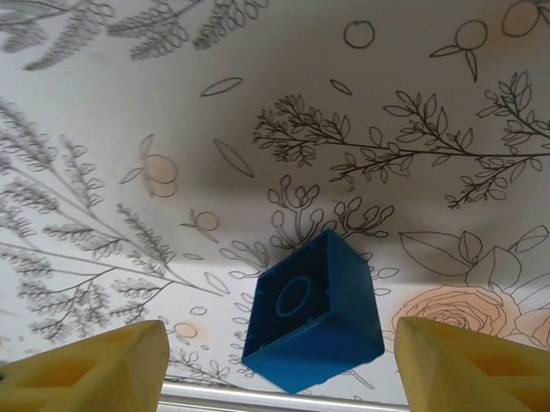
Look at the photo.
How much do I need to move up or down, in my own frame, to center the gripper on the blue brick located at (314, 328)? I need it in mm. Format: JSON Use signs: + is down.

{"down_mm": -14}

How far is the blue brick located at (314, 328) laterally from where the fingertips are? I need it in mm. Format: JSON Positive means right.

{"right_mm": 7}

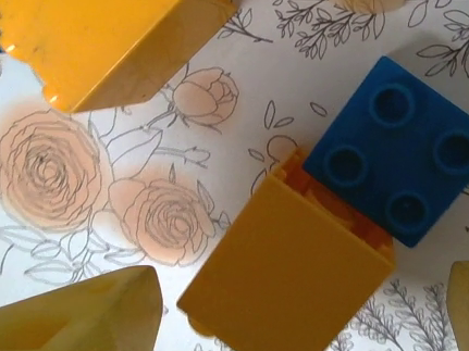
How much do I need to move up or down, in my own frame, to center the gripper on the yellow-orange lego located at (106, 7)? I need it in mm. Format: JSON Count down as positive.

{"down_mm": -56}

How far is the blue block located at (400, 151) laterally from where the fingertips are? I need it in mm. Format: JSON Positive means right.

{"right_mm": 21}

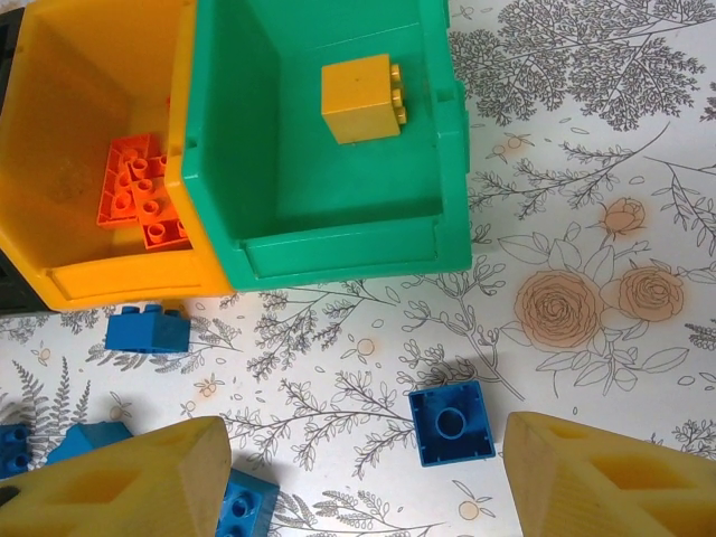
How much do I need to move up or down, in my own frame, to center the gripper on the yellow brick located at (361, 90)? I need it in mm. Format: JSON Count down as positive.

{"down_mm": -60}

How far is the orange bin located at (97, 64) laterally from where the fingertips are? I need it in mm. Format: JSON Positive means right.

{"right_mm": -176}

